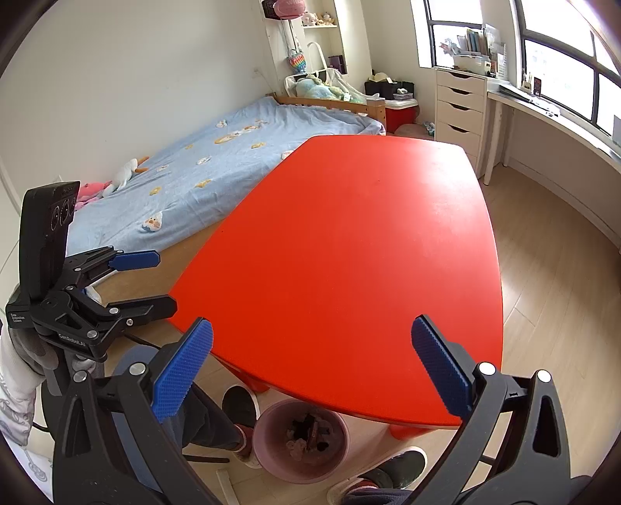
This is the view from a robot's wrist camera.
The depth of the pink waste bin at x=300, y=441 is 20 in.
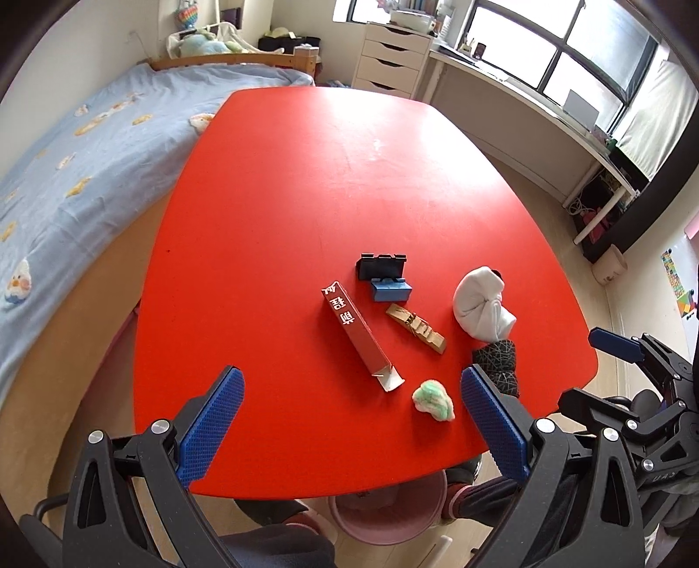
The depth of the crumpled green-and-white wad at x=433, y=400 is 7 in.
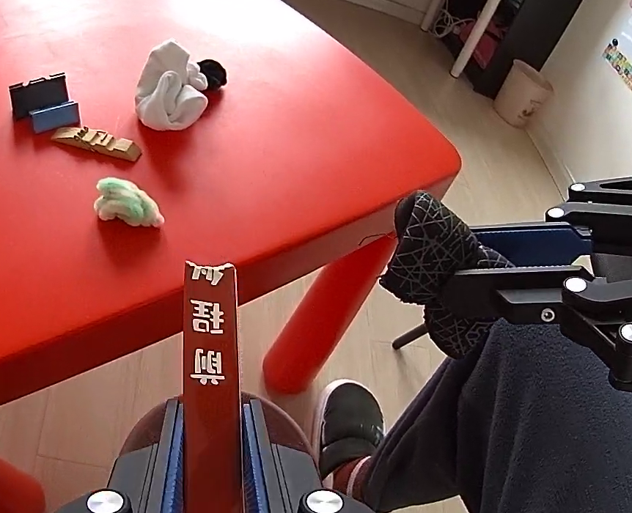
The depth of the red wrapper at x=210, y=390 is 4 in.
